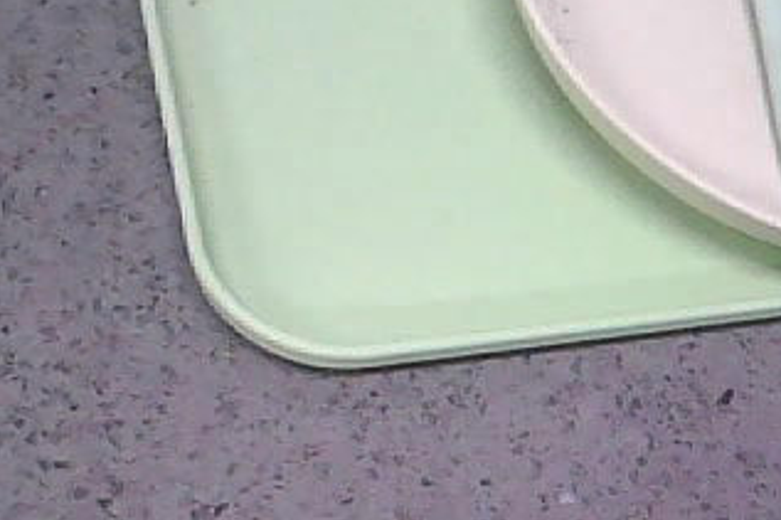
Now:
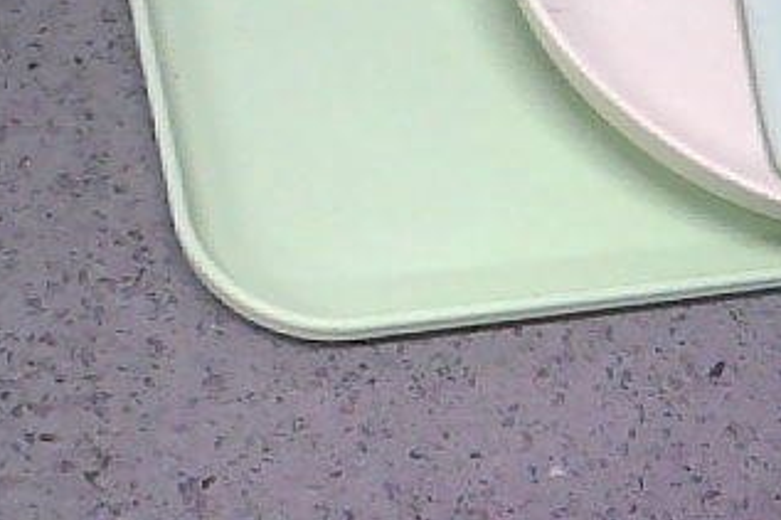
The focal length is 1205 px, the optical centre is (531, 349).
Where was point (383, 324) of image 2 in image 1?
[394, 351]
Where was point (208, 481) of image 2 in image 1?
[220, 508]
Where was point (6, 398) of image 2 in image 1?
[20, 425]
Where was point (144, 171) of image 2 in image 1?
[158, 199]
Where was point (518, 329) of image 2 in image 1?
[528, 356]
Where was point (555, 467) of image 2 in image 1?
[565, 494]
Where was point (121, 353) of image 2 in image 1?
[135, 381]
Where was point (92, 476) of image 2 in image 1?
[105, 504]
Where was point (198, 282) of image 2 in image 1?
[210, 309]
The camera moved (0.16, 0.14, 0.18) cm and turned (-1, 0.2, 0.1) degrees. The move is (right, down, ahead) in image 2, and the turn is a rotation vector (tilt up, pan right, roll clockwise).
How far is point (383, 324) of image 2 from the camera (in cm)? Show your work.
Same point in image 1: (394, 351)
Lens distortion: small
Corrected for the turn = (394, 351) rotated by (1, -0.2, -0.1) degrees = (390, 330)
Shift in x = 390 - 383 = 7 px, too small to triangulate
Depth by eye ≈ 27.0 cm
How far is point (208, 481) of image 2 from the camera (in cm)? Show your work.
Same point in image 1: (220, 508)
Lens distortion: small
Corrected for the turn = (220, 508) rotated by (1, -0.2, -0.1) degrees = (216, 487)
Shift in x = 216 - 208 = 8 px, too small to triangulate
Depth by eye ≈ 25.6 cm
